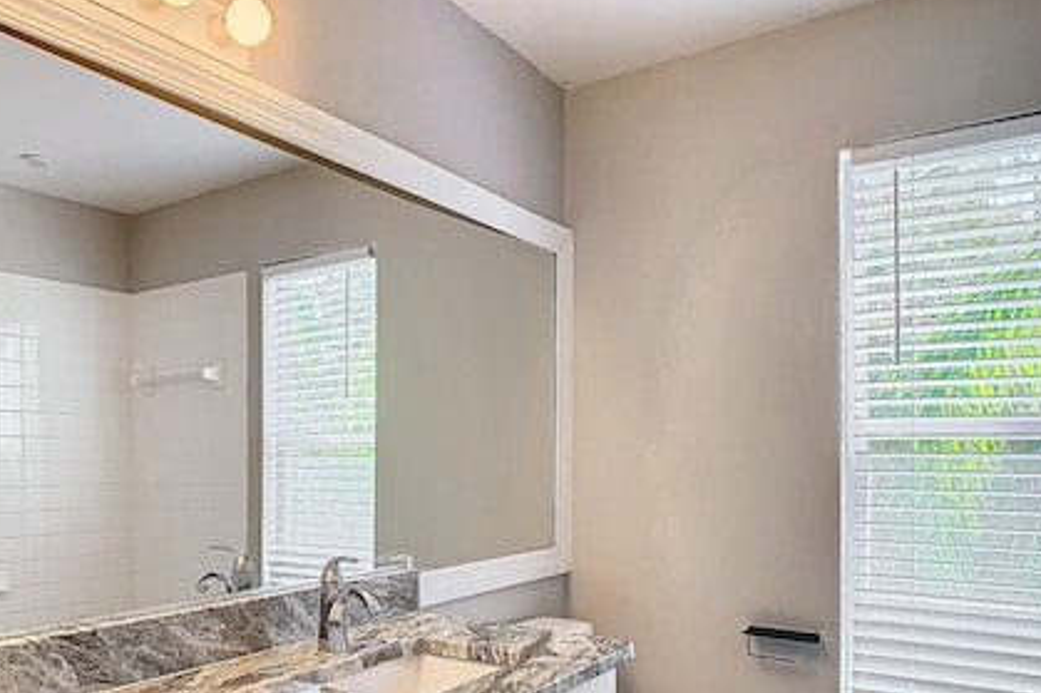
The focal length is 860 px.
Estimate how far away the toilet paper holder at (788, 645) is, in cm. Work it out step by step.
Opposite edges: (744, 640), (824, 647)
True span ≈ 22.2 cm
Span in pixels = √((824 − 744)² + (647 − 640)²) = 80 px
Distance = focal length × true span / span in pixels = 860 × 22.2 / 80 = 238.7 cm
